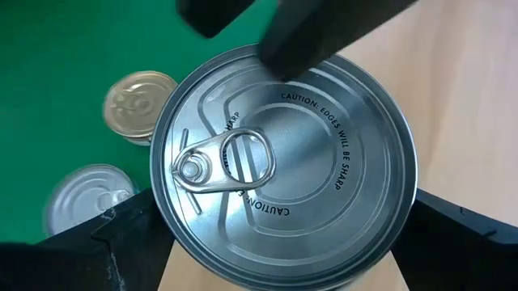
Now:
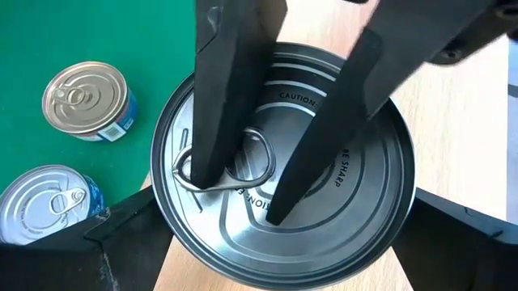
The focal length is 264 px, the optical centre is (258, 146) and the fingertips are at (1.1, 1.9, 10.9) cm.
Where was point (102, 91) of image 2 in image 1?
[158, 100]
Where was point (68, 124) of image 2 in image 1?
[124, 127]
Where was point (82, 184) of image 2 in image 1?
[128, 186]
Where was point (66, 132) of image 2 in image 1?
[121, 134]
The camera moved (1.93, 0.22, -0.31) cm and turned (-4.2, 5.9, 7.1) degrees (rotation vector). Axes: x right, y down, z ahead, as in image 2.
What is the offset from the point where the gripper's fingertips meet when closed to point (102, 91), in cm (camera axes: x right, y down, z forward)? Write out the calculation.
In image 1: (158, 100)
Lens distortion: small, but there's too little parallax to triangulate reliably
Estimated depth ≈ 28.0 cm
Right of the camera ≈ -16.7 cm
Down from the camera ≈ -5.8 cm
Offset = (right, down, depth) - fingertips = (-16.7, -5.8, 28.0) - (1.1, 1.9, 10.9) = (-17.8, -7.7, 17.1) cm
Would closing now pinch that exact spot? no
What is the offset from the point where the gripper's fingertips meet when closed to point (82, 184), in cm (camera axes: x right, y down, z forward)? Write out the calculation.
In image 1: (128, 186)
Lens distortion: small, but there's too little parallax to triangulate reliably
Estimated depth ≈ 25.5 cm
Right of the camera ≈ -17.2 cm
Down from the camera ≈ 3.8 cm
Offset = (right, down, depth) - fingertips = (-17.2, 3.8, 25.5) - (1.1, 1.9, 10.9) = (-18.3, 1.9, 14.6) cm
Would closing now pinch that exact spot? no
